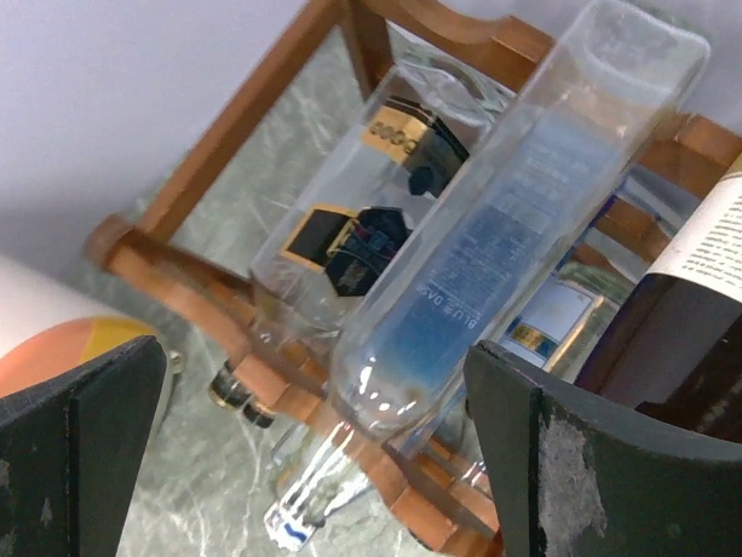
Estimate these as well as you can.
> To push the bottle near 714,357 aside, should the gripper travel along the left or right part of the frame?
right
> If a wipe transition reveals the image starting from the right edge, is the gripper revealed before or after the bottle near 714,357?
after
